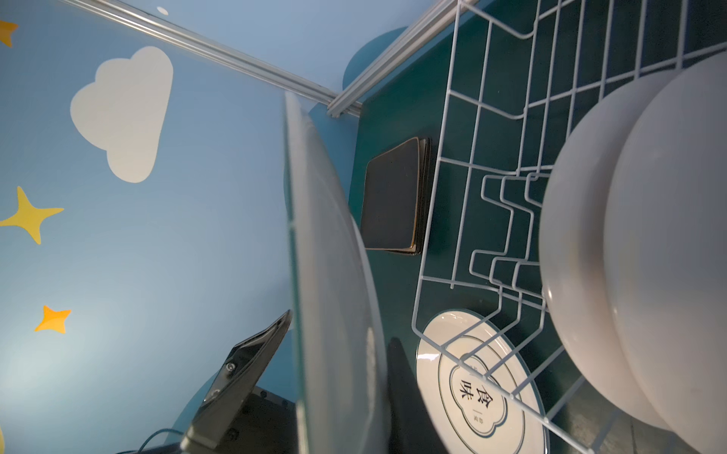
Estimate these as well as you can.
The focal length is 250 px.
- Given the spot at pixel 303,341 and the spot at pixel 120,52, return the one closer to the camera.
= spot at pixel 303,341
- Given the spot at pixel 613,430 and the spot at pixel 219,293, return the one closer to the camera.
= spot at pixel 613,430
- Given the spot at pixel 607,243 and the spot at pixel 118,291, return the one closer to the camera.
= spot at pixel 607,243
